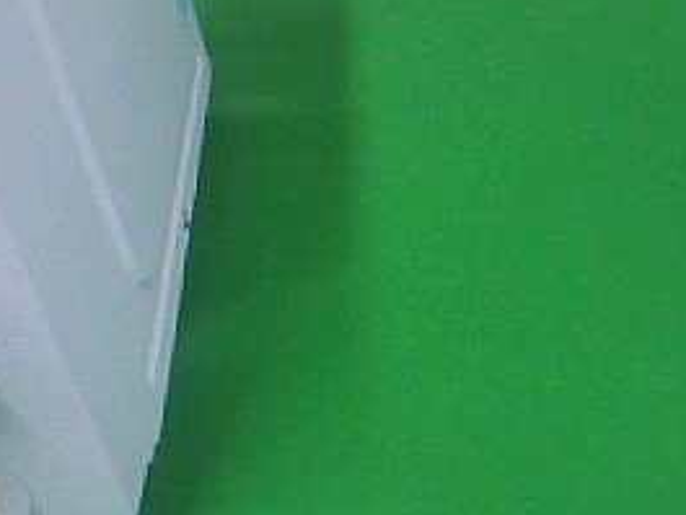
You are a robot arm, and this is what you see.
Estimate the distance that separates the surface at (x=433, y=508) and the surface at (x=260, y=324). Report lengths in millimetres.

Approximately 117 mm

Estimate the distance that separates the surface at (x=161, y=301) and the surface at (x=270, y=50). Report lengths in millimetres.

Approximately 228 mm

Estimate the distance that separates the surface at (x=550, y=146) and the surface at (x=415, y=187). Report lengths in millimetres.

Approximately 65 mm

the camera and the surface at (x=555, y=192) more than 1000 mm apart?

No

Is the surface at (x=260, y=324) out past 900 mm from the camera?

No

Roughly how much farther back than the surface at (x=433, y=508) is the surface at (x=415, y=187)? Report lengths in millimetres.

Approximately 132 mm

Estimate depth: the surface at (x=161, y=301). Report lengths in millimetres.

Approximately 488 mm

